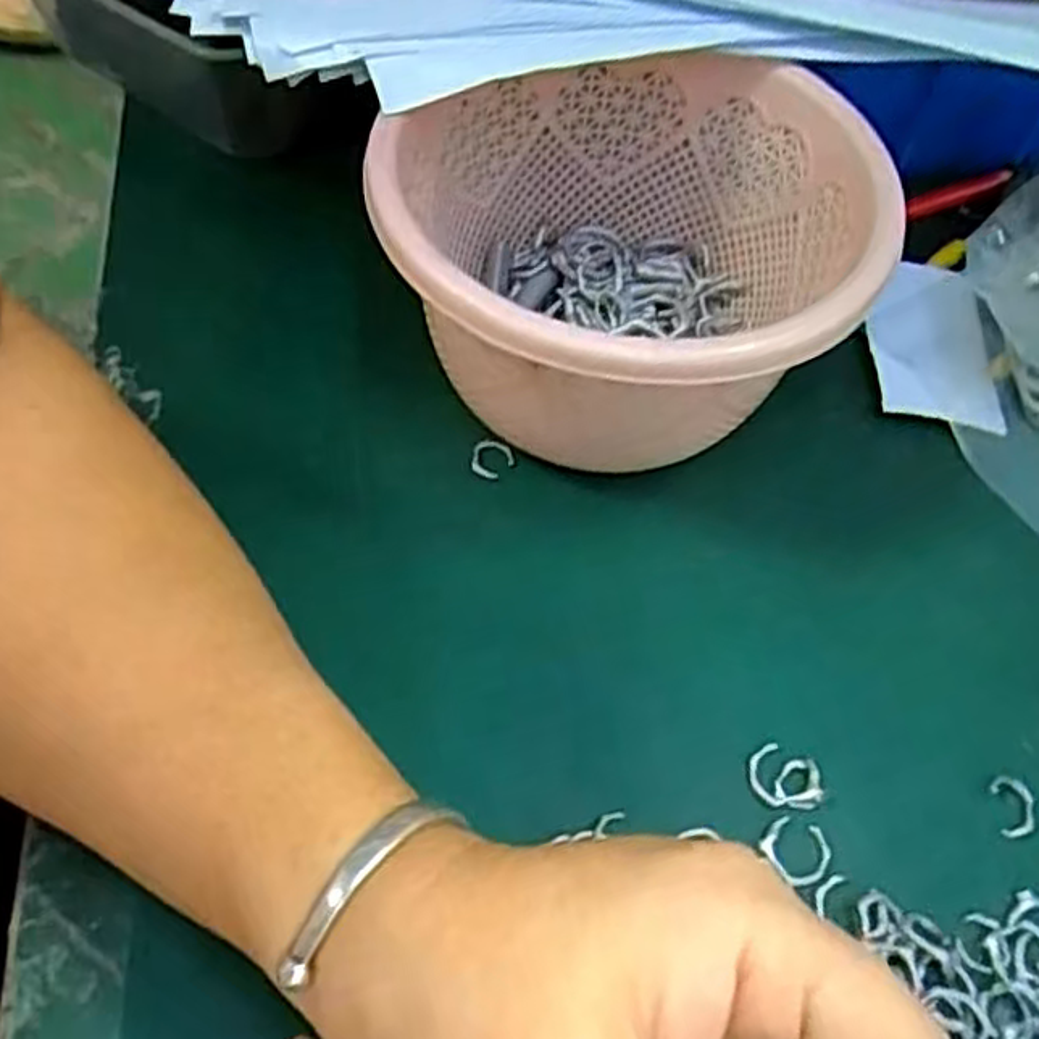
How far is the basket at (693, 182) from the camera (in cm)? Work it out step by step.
Edge pixels: (366, 212), (905, 212)
Actual size ≈ 16.9 cm
Size in pixels = 905 − 366 = 539 px
Focal length ≈ 990 px
Depth = focal length × actual size / size in pixels = 990 × 16.9 / 539 = 31.0 cm
